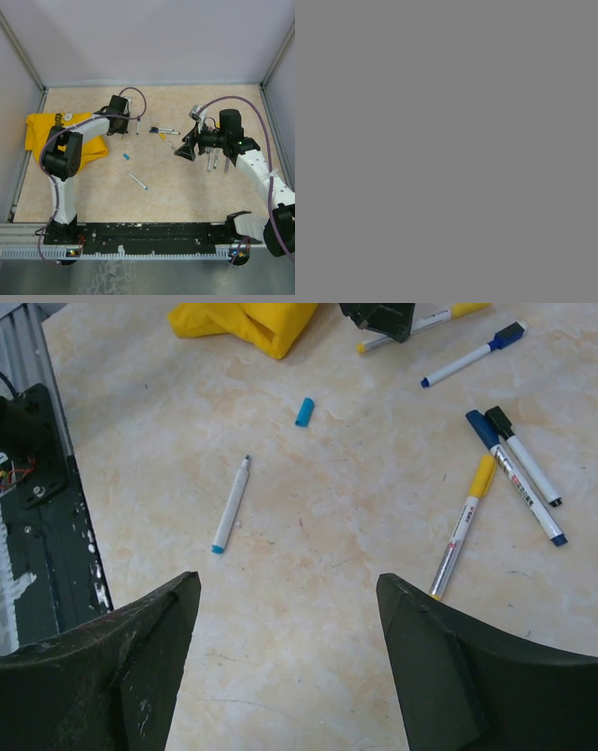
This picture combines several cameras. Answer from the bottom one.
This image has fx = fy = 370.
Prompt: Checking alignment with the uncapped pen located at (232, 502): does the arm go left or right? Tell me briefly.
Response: Left.

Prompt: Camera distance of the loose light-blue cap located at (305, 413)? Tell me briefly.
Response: About 15.4 inches.

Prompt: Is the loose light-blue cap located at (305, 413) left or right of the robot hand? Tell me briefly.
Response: Right!

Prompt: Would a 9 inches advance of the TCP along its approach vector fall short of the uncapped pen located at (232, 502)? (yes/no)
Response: no

